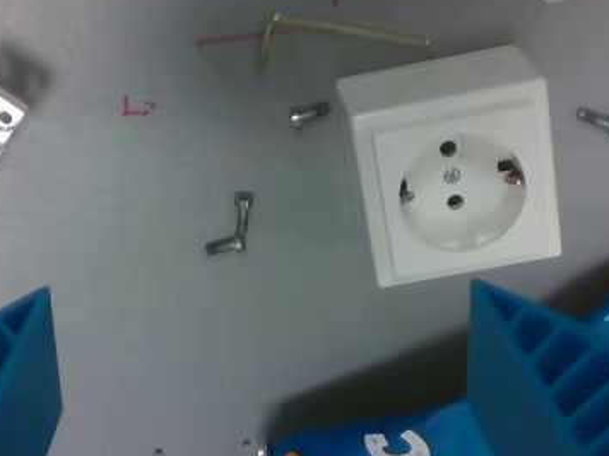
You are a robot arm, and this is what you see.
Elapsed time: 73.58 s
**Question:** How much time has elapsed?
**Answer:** 73.58 s

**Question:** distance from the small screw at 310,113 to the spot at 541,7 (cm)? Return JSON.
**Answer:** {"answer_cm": 9.3}

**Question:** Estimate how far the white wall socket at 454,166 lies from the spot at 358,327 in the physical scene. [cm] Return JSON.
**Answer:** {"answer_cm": 10.2}

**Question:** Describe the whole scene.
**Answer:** A grey surface is seen from above, with a white boxed power socket on the right and several small metal screws scattered around. An Allen key lies near the top, and there are some red marks on the surface. Blue gripper fingers reach in from both sides, and a bright blue object with white markings is partly visible at the bottom.

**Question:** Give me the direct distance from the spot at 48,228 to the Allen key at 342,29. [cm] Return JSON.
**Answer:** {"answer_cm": 14.0}

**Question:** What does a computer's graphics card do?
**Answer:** It processes and produces the images shown on the screen.

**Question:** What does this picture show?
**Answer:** It shows a white power socket, a few small screws and an Allen key on a grey table, with blue gripper fingers at the edges.

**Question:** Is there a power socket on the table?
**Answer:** Yes, there is a power socket on the table.

